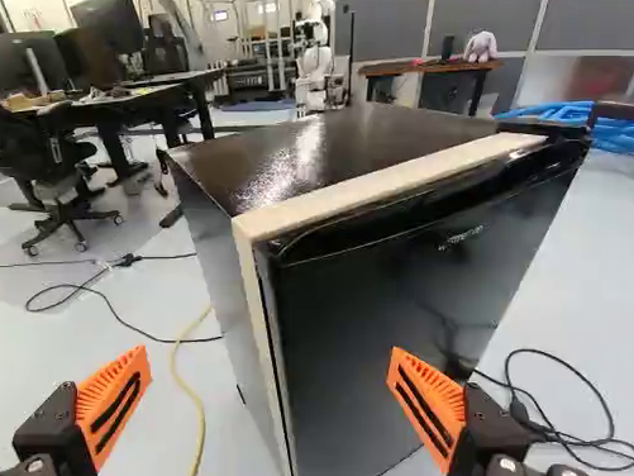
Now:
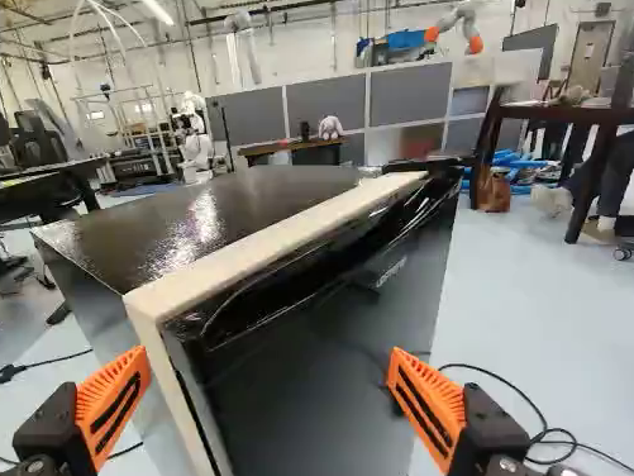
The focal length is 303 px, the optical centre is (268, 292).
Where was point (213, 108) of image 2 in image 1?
[342, 13]
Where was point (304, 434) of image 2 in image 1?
[347, 350]
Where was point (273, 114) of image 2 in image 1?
[413, 24]
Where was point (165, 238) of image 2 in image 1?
[269, 171]
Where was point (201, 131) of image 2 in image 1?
[324, 42]
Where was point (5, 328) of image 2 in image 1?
[129, 223]
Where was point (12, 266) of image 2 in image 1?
[136, 170]
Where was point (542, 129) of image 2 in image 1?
out of view
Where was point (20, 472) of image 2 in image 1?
on the gripper
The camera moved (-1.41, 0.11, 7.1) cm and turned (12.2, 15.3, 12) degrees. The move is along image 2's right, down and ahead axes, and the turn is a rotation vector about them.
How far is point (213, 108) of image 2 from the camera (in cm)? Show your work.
Match in image 1: (342, 13)
Lens distortion: small
With the camera's turn undone = (342, 13) rotated by (-12.2, -15.3, -12) degrees = (211, 115)
Shift in y = 115 - 108 = 7 px, too small to triangulate
Estimated depth ≈ 295.7 cm
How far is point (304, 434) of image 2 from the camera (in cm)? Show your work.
Match in image 1: (347, 350)
Lens distortion: small
With the camera's turn undone = (347, 350) rotated by (-12.2, -15.3, -12) degrees = (284, 407)
Shift in y = 407 - 434 = -27 px
Pixels from centre = 407 - 292 = 115 px
Depth = (focal length · move down - pixels from centre · move ahead) / shift = (303 · 0.11 - 115 · 7.1) / (-27) = (33.33 - 816.5) / (-27) = -783.17 / (-27) = 29.0 cm
